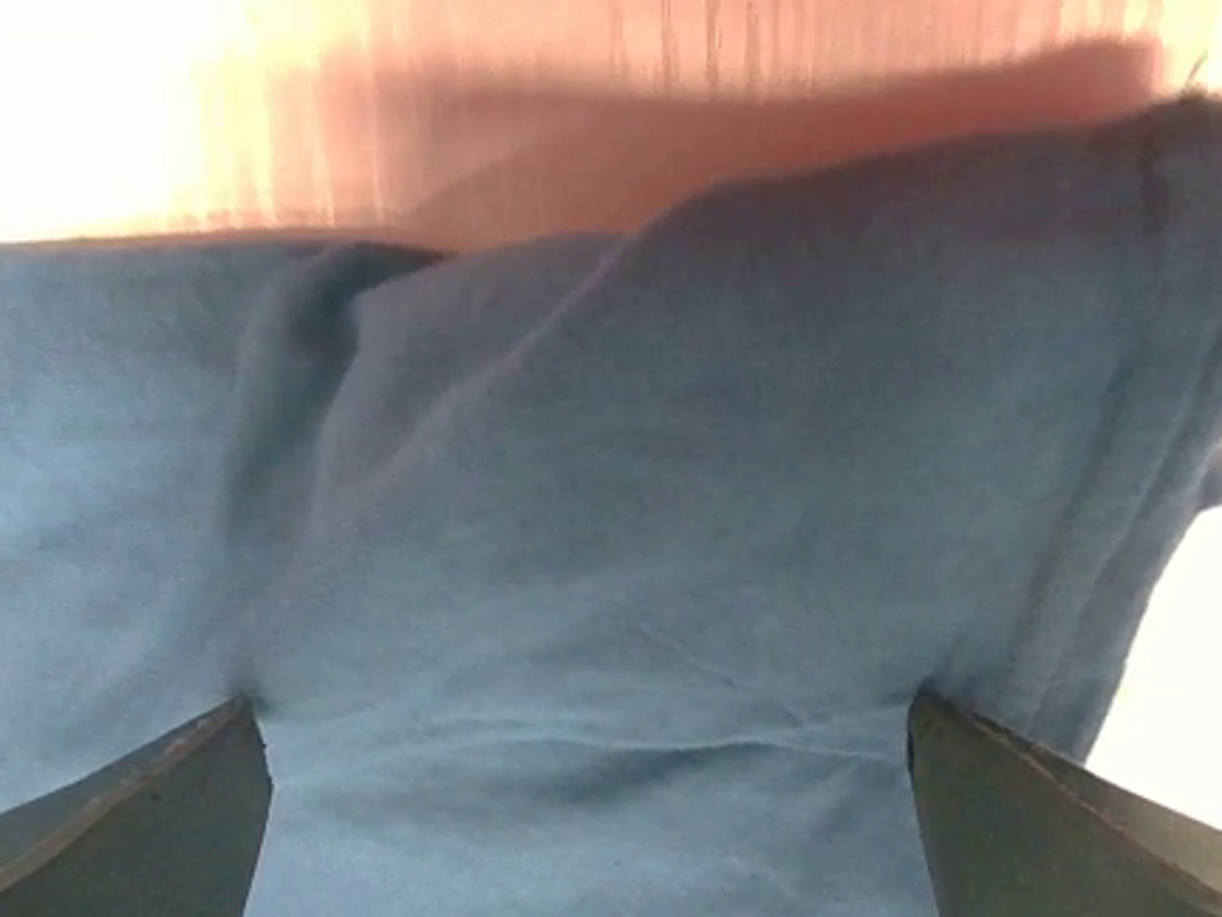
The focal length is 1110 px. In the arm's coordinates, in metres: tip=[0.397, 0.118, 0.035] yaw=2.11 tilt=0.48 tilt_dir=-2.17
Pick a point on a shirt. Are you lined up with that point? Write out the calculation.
Shirt: at (626, 751)
Going straight down, the gripper lands at: (590, 725)
Gap right in the picture: about 0.003 m
Gap up in the picture: about -0.009 m
Picture right, in the arm's axes = (cos(yaw), sin(yaw)) = (cos(2.11), sin(2.11)) = (-0.513, 0.858)
Picture up, in the arm's axes = (-sin(yaw), cos(yaw)) = (-0.858, -0.513)
Move = gap right * picture right + gap up * picture up = 0.003 * (-0.513, 0.858) + (-0.009) * (-0.858, -0.513) = (0.006, 0.007) m
New position = tip + move = (0.397, 0.118) + (0.006, 0.007) = (0.403, 0.125) m
Length of the move = sqrt(0.006^2 + 0.007^2) = 0.009 m
Lined up (within 0.02 m)? 0.009 < 0.02, so yes
